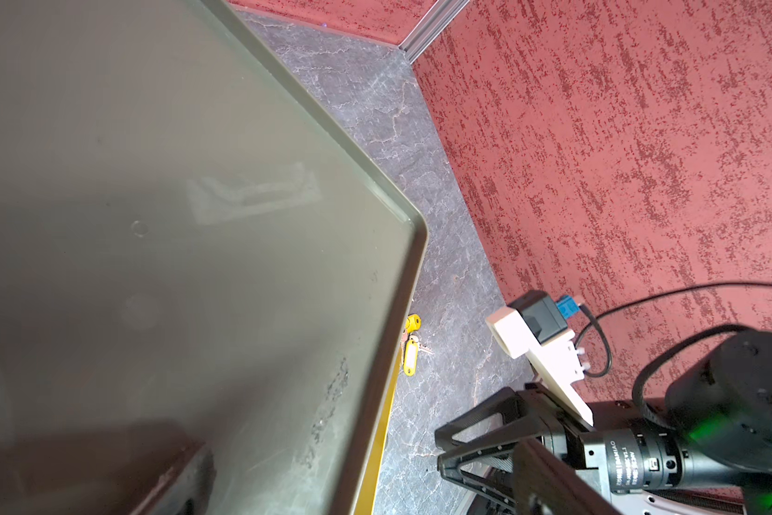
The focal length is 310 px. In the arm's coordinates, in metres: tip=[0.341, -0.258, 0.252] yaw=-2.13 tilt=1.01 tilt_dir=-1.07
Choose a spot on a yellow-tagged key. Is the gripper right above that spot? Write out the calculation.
Yellow-tagged key: at (410, 355)
Spot straight below the gripper: (306, 444)
Gap right in the picture ≈ 0.276 m
Gap up in the picture ≈ 0.076 m
Picture right, in the arm's axes = (cos(yaw), sin(yaw)) = (cos(-2.13), sin(-2.13)) = (-0.531, -0.848)
Picture up, in the arm's axes = (-sin(yaw), cos(yaw)) = (0.848, -0.531)
Move = gap right · picture right + gap up · picture up = 0.276 · (-0.531, -0.848) + 0.076 · (0.848, -0.531) = (-0.082, -0.274) m
New position = tip + move = (0.341, -0.258) + (-0.082, -0.274) = (0.259, -0.532) m
Length of the move = √((-0.082)² + (-0.274)²) = 0.286 m
Lined up (within 0.02 m)? 0.286 ≥ 0.02, so no
